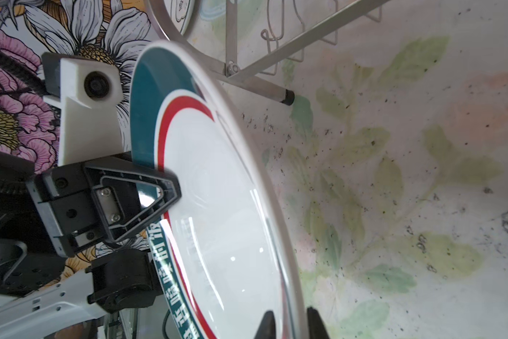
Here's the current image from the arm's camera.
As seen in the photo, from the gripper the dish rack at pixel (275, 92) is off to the left.
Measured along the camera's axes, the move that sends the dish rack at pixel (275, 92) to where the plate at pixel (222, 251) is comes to 3.0 cm left, 13.4 cm down and 10.0 cm back.
